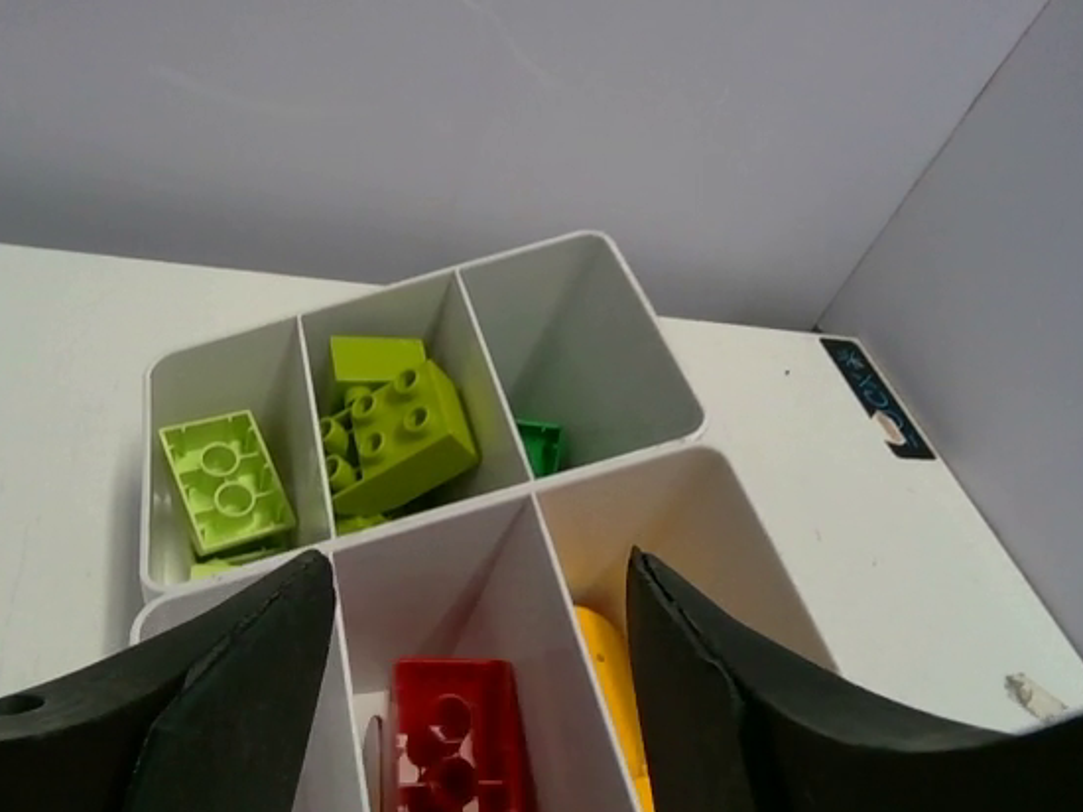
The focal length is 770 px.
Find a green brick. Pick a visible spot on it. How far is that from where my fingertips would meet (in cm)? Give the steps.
Where the fingertips would meet: at (478, 570), depth ≈ 14.9 cm
Green brick: at (223, 472), depth ≈ 26.9 cm
Forward = object depth − fingertip depth = 26.9 − 14.9 = 12.0 cm
Right of the fingertips ≈ -9.4 cm
Down from the fingertips ≈ -2.1 cm
Straight-line distance = √(forward² + right² + down²) = √(12.0² + (-9.4)² + (-2.1)²) = 15.4 cm
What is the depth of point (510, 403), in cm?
31.4
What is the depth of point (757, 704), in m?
0.078
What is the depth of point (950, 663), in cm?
36.8
